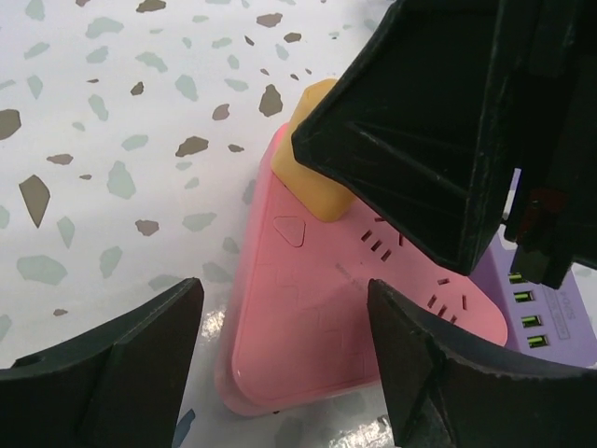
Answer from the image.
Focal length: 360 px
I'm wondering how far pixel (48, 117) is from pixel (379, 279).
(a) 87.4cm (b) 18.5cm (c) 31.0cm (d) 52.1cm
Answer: (b)
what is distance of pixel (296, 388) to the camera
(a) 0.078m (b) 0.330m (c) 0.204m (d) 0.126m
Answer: (d)
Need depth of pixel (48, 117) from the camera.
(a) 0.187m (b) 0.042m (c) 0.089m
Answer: (a)
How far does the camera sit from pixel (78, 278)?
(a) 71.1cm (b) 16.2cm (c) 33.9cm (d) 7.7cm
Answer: (b)
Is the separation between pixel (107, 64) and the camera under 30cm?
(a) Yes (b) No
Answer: (a)
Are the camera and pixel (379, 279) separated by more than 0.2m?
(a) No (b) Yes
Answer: (a)
